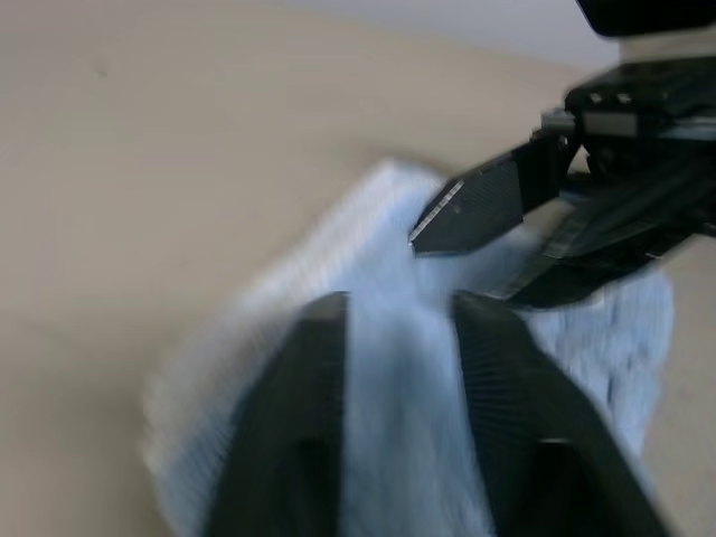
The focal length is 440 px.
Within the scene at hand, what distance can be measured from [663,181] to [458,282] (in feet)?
0.22

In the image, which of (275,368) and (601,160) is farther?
(601,160)

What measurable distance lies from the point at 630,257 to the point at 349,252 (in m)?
0.08

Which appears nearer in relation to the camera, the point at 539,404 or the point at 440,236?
the point at 539,404

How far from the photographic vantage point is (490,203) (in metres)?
0.15

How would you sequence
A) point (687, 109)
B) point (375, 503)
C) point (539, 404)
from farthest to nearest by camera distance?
point (687, 109) > point (375, 503) > point (539, 404)

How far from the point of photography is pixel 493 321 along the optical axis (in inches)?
3.28

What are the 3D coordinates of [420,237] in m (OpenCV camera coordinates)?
(0.020, -0.010, 0.143)

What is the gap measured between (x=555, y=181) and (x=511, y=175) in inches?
0.76

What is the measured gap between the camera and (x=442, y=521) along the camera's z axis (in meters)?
0.09

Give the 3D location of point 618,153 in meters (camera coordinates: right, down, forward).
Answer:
(0.086, -0.039, 0.145)

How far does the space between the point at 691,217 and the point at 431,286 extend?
0.08m

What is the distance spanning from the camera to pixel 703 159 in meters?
0.12

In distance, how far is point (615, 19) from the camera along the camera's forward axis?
5.74 inches

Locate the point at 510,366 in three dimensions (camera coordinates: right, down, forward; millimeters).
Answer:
(25, 15, 71)

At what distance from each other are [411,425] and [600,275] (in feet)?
0.23

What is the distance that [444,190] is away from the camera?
152 millimetres

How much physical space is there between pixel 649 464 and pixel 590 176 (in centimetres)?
9.8

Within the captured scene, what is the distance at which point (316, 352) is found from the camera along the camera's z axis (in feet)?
0.24

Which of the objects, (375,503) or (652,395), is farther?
(652,395)

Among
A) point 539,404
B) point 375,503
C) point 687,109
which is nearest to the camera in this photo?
point 539,404

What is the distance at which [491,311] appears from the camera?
0.286 ft

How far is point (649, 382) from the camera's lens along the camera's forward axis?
14.8 cm
